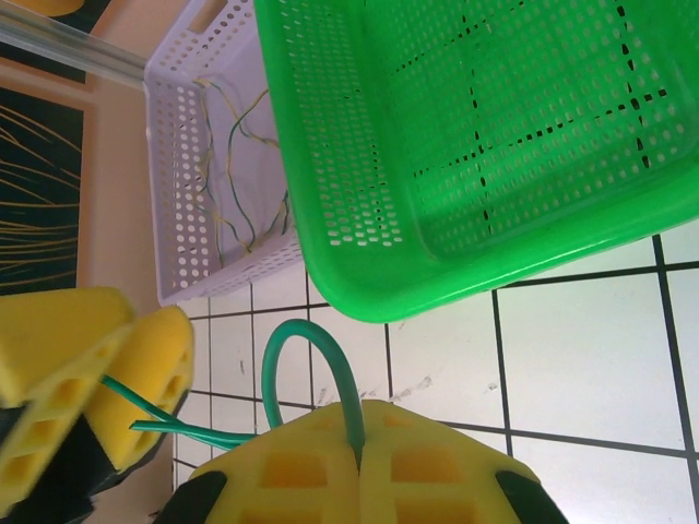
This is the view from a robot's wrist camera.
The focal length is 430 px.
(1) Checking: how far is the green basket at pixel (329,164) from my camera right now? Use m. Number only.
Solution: 0.330
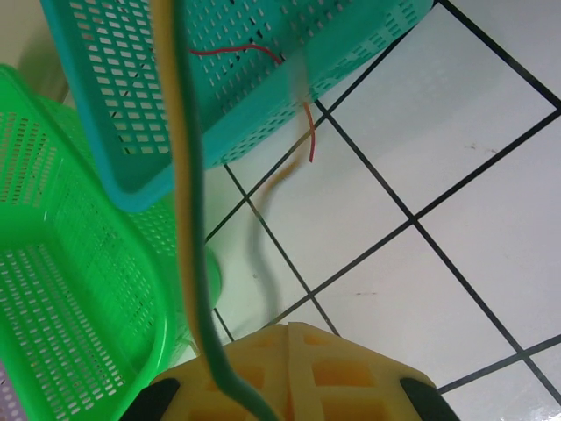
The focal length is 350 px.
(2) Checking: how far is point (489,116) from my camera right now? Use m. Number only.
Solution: 0.204
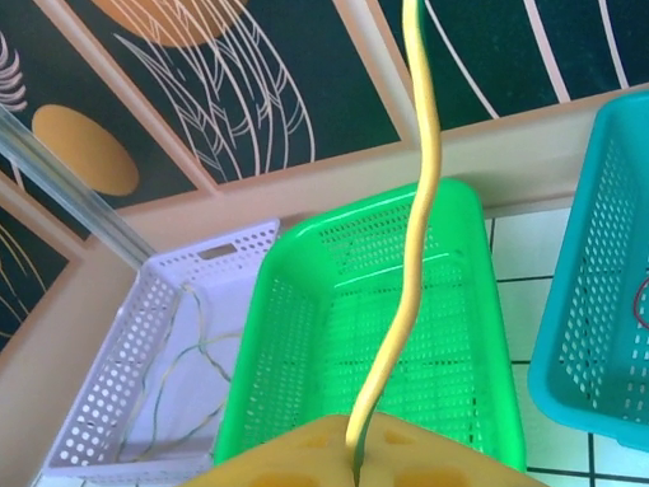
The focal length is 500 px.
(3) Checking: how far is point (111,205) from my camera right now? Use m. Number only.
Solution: 0.907
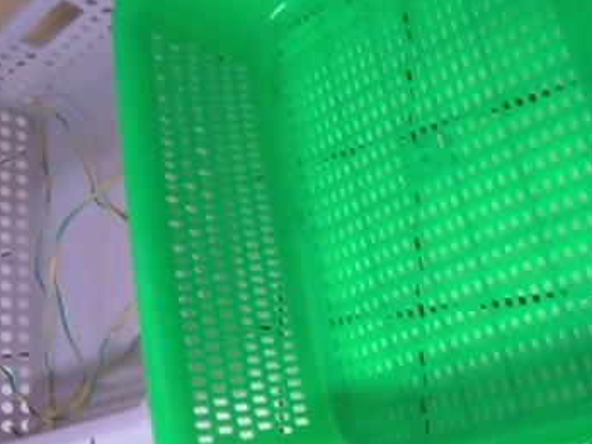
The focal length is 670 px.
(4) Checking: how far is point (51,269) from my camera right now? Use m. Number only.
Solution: 0.596
